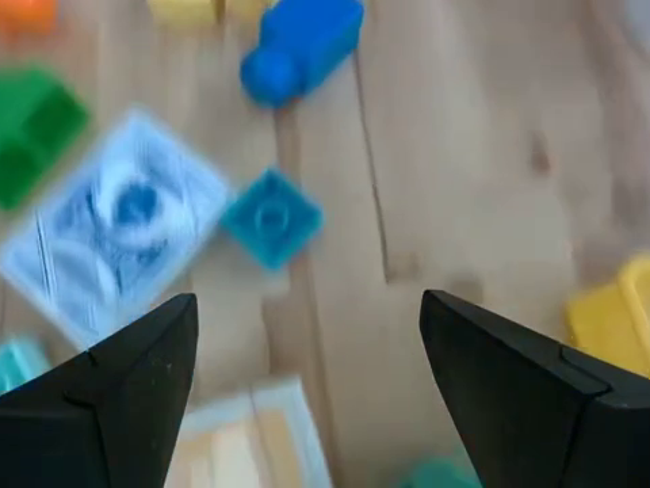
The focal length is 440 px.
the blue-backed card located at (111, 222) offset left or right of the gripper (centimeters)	left by 8.3
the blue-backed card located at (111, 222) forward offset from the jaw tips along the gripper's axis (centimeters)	8.4
